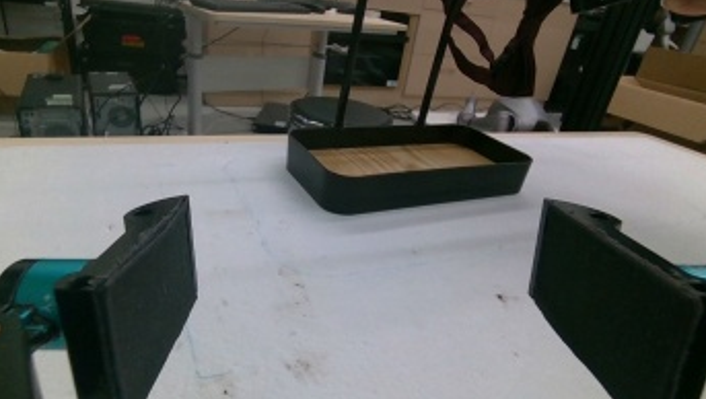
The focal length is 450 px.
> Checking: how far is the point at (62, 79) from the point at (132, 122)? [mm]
That's roughly 269 mm.
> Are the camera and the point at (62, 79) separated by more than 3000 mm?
No.
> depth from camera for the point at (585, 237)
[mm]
I'd say 86 mm.
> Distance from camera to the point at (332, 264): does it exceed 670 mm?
No.
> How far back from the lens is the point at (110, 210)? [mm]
It's roughly 279 mm from the lens.
